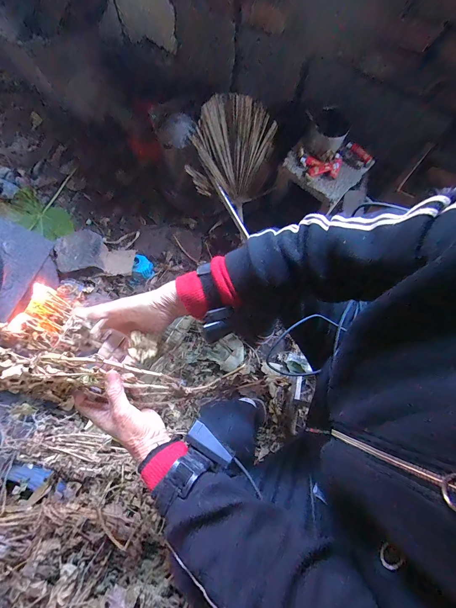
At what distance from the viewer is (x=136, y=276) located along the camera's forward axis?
870 mm

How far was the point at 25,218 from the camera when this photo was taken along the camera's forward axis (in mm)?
932

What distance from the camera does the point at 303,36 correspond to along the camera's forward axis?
677mm

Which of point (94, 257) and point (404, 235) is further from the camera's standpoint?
point (94, 257)

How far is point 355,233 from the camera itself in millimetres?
288

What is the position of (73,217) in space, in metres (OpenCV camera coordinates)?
(-0.533, -0.299, 0.949)

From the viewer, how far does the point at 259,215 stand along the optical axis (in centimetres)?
98.1

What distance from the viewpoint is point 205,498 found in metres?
0.311

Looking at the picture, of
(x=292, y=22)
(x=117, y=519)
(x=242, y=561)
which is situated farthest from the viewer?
(x=292, y=22)

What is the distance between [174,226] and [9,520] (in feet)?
2.630

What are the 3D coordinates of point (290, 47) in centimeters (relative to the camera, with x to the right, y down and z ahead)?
(16.6, -68.2, 72.9)

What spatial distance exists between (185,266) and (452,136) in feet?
2.697

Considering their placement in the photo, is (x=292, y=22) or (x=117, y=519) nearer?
(x=117, y=519)

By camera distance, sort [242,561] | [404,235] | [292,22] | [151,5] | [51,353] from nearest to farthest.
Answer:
[404,235] → [242,561] → [51,353] → [292,22] → [151,5]

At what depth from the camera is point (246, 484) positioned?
351mm

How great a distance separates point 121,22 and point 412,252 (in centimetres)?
114.9

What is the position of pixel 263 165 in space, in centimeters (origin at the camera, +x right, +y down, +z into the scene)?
(10.8, -42.4, 83.5)

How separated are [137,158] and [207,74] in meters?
0.368

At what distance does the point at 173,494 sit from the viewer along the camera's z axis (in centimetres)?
32.2

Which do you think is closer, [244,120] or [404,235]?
[404,235]

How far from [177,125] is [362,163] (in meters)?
0.524

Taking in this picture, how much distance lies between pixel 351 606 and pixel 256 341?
0.699 m

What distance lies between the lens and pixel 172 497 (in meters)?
0.321
